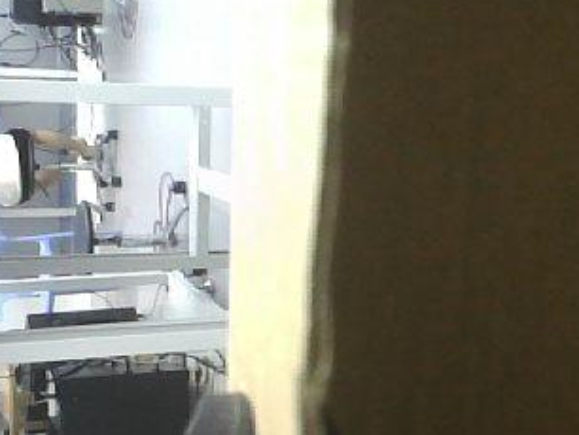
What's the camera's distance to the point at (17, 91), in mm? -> about 1994 millimetres
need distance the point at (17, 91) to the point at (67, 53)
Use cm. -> about 416.7 centimetres
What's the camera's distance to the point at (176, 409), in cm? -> about 360.4 centimetres
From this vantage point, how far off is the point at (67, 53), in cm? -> about 599.7 centimetres
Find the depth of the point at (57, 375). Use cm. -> about 347.8 centimetres
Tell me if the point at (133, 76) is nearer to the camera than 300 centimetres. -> no
